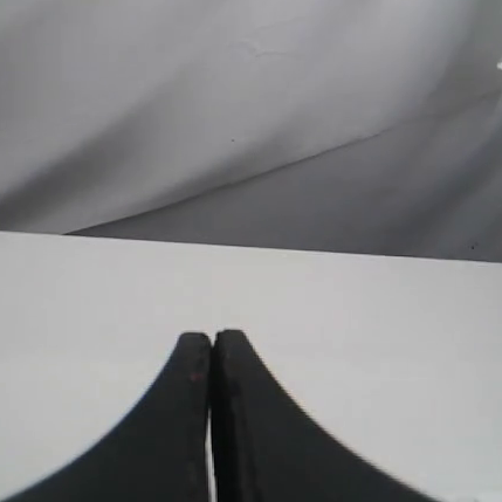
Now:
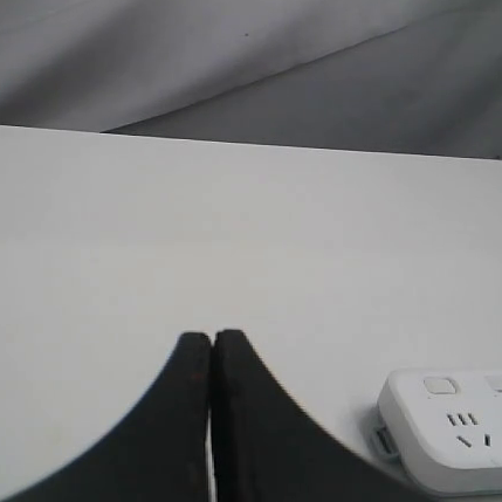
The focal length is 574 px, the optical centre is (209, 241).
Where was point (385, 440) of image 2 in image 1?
out of view
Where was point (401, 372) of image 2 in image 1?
hidden
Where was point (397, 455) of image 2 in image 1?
out of view
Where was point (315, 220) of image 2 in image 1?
[296, 328]
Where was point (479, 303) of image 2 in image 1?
[448, 416]
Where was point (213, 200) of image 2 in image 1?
[201, 308]
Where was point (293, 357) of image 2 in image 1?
hidden
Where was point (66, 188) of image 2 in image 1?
[63, 298]
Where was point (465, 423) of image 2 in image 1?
out of view
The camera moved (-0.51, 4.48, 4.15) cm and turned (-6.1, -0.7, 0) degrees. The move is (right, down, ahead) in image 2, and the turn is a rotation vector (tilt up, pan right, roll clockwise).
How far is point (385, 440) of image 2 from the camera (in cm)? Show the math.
Match in image 1: out of view, so can't triangulate
Depth by eye ≈ 33.0 cm
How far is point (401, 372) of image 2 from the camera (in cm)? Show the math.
Match in image 1: hidden, so can't triangulate
Depth by eye ≈ 33.5 cm
